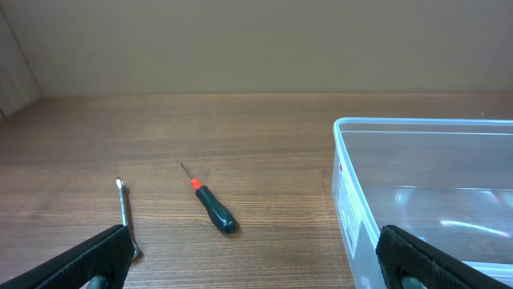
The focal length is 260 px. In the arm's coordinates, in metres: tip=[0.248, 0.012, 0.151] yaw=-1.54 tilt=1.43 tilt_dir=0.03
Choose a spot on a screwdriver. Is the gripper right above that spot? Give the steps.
Screwdriver: at (223, 220)
Spot straight below the gripper: below the picture
Error right in the picture ≈ -0.039 m
Error up in the picture ≈ 0.132 m
Picture right, in the arm's axes = (cos(yaw), sin(yaw)) = (cos(-1.54), sin(-1.54)) = (0.031, -1.000)
Picture up, in the arm's axes = (-sin(yaw), cos(yaw)) = (1.000, 0.031)
Move = error right * picture right + error up * picture up = -0.039 * (0.031, -1.000) + 0.132 * (1.000, 0.031) = (0.131, 0.043) m
Goal = tip + move = (0.248, 0.012) + (0.131, 0.043) = (0.379, 0.055) m
Distance to move = sqrt(0.131^2 + 0.043^2) = 0.138 m
Lined up (within 0.02 m)? 0.138 >= 0.02, so no
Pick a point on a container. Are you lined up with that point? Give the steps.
Container: at (422, 169)
Spot straight below the gripper: below the picture
Error right in the picture ≈ 0.210 m
Error up in the picture ≈ 0.195 m
Picture right, in the arm's axes = (cos(yaw), sin(yaw)) = (cos(-1.54), sin(-1.54)) = (0.031, -1.000)
Picture up, in the arm's axes = (-sin(yaw), cos(yaw)) = (1.000, 0.031)
Move = error right * picture right + error up * picture up = 0.210 * (0.031, -1.000) + 0.195 * (1.000, 0.031) = (0.202, -0.204) m
Goal = tip + move = (0.248, 0.012) + (0.202, -0.204) = (0.450, -0.192) m
Distance to move = sqrt(0.202^2 + (-0.204)^2) = 0.287 m
Lined up (within 0.02 m)? 0.287 >= 0.02, so no
